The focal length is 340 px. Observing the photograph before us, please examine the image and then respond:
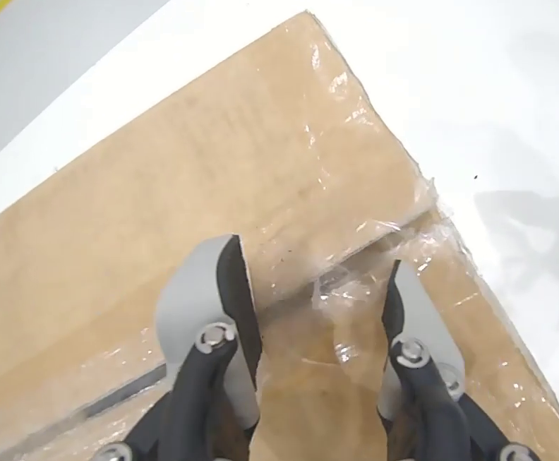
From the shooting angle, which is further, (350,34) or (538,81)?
(350,34)

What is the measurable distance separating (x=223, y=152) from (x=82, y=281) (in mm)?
91

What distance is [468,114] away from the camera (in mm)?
300

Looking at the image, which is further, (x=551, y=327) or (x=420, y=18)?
(x=420, y=18)

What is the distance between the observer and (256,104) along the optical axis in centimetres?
17.1

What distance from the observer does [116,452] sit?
6.7 cm

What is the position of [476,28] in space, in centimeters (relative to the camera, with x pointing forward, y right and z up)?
(32.0, 19.0, 19.7)

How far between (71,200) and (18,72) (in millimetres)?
1748

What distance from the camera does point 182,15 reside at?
429 millimetres

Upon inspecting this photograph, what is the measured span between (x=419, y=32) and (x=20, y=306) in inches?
15.43

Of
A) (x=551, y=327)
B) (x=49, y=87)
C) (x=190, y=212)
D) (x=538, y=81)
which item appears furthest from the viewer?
(x=49, y=87)

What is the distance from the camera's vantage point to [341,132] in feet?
0.478

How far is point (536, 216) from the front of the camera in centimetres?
26.0

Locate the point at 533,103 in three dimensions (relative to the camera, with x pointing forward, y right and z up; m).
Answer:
(0.285, 0.228, 0.116)

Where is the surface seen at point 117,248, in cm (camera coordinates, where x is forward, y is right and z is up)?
(16.7, -7.7, -0.9)

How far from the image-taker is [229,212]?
155mm

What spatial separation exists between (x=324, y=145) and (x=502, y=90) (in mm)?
254

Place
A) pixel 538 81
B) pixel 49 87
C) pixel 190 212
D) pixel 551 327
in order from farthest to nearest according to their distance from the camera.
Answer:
pixel 49 87 → pixel 538 81 → pixel 551 327 → pixel 190 212

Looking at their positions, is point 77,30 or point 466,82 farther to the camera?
point 77,30

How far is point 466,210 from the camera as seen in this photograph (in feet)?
0.911

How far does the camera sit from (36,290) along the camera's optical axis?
0.174m

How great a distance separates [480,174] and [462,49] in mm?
129

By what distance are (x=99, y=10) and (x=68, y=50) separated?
20.4 cm
